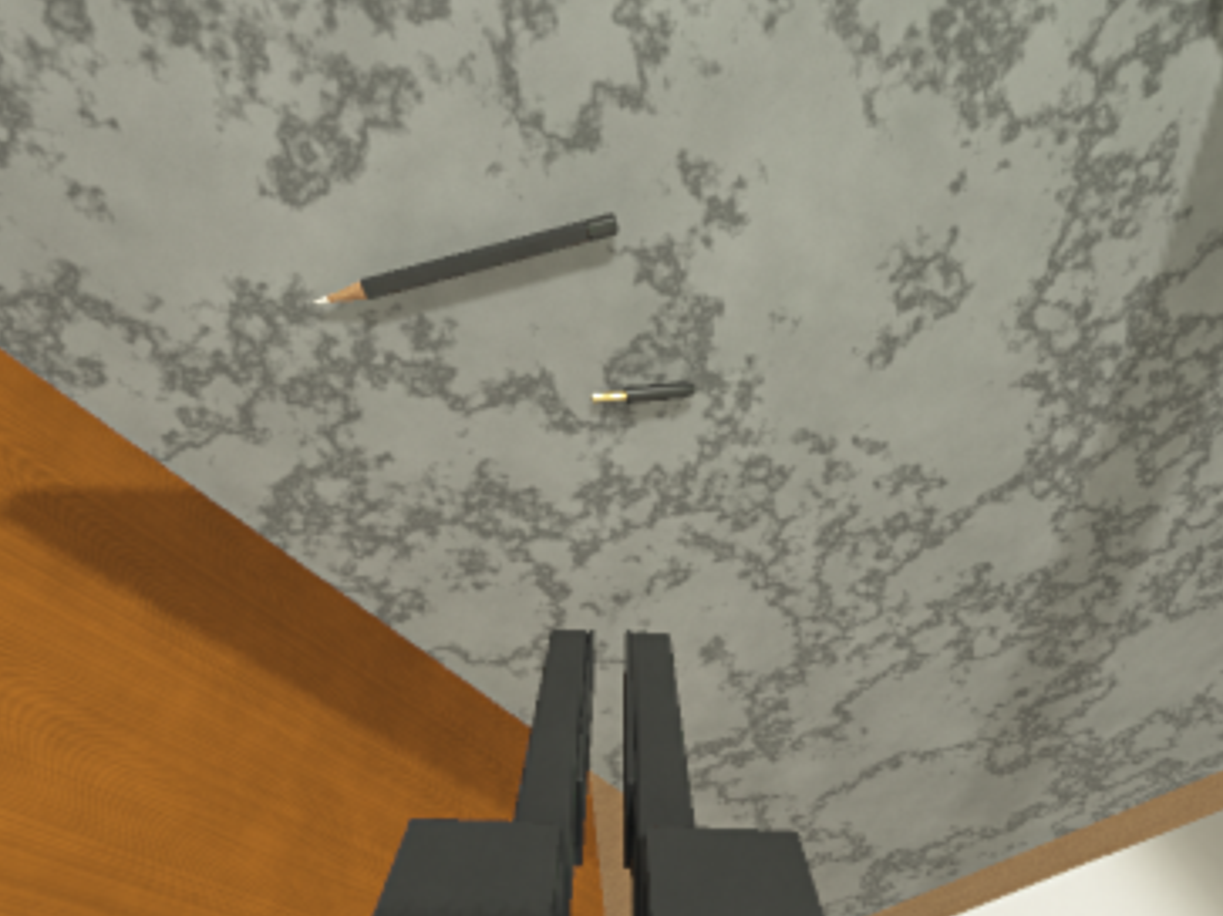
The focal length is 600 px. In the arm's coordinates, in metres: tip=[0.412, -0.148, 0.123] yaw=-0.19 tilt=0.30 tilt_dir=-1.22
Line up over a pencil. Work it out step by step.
Pencil: at (480, 260)
Spot straight below the gripper: (554, 326)
Error right in the image: about -0.032 m
Error up in the image: about 0.033 m
Image right, in the arm's axes = (cos(yaw), sin(yaw)) = (cos(-0.19), sin(-0.19)) = (0.982, -0.189)
Image up, in the arm's axes = (-sin(yaw), cos(yaw)) = (0.189, 0.982)
Move = error right * image right + error up * image up = -0.032 * (0.982, -0.189) + 0.033 * (0.189, 0.982) = (-0.025, 0.038) m
New position = tip + move = (0.412, -0.148) + (-0.025, 0.038) = (0.387, -0.110) m
Distance to move = sqrt((-0.025)^2 + 0.038^2) = 0.045 m
Already lined up (within 0.02 m)? 0.045 >= 0.02, so no
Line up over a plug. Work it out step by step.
Plug: at (648, 392)
Spot straight below the gripper: (554, 326)
Error right in the image: about 0.046 m
Error up in the image: about -0.034 m
Image right, in the arm's axes = (cos(yaw), sin(yaw)) = (cos(-0.19), sin(-0.19)) = (0.982, -0.189)
Image up, in the arm's axes = (-sin(yaw), cos(yaw)) = (0.189, 0.982)
Move = error right * image right + error up * image up = 0.046 * (0.982, -0.189) + (-0.034) * (0.189, 0.982) = (0.039, -0.042) m
New position = tip + move = (0.412, -0.148) + (0.039, -0.042) = (0.451, -0.190) m
Distance to move = sqrt(0.039^2 + (-0.042)^2) = 0.057 m
Already lined up (within 0.02 m)? 0.057 >= 0.02, so no
